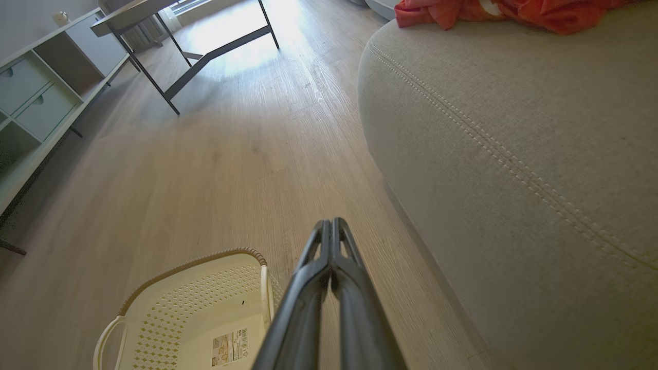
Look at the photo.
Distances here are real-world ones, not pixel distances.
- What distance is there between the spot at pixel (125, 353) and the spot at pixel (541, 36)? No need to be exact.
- ~28 in
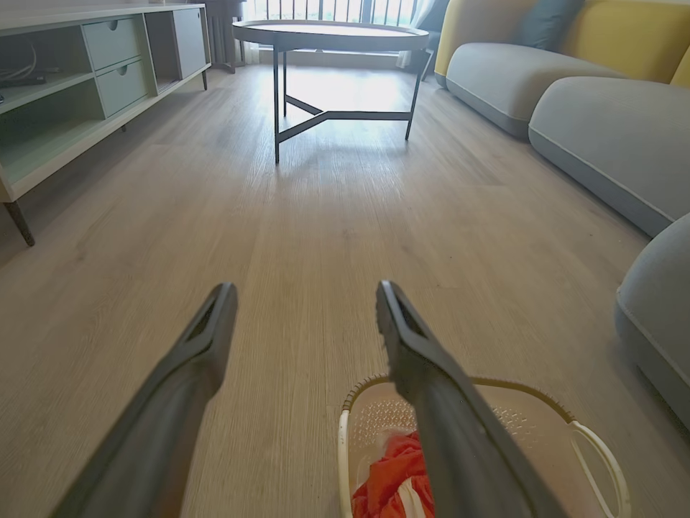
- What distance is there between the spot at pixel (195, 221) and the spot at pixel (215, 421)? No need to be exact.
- ~26 in
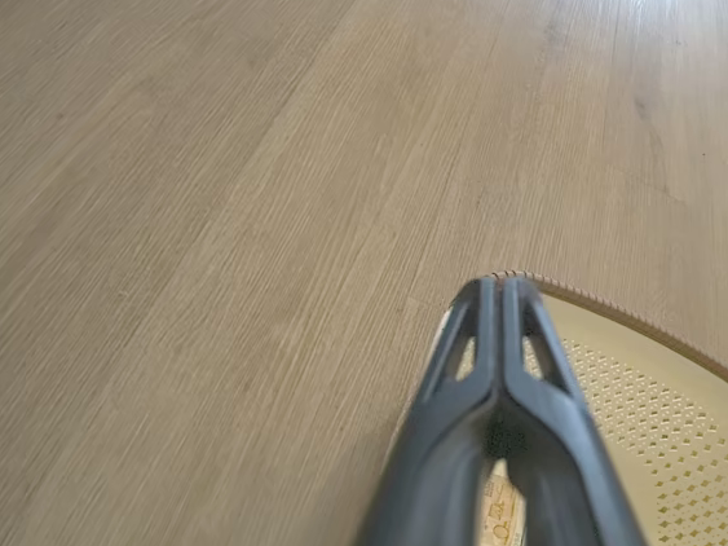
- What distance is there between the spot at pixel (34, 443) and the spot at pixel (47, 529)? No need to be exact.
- ~2 in
